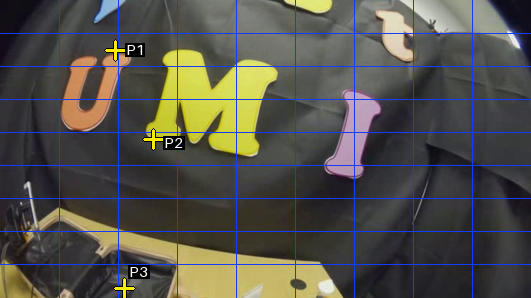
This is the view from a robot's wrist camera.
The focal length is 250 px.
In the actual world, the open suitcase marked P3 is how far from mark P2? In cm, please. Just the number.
50.1
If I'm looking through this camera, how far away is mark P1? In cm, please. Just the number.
71.3
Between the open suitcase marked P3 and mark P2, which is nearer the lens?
open suitcase marked P3
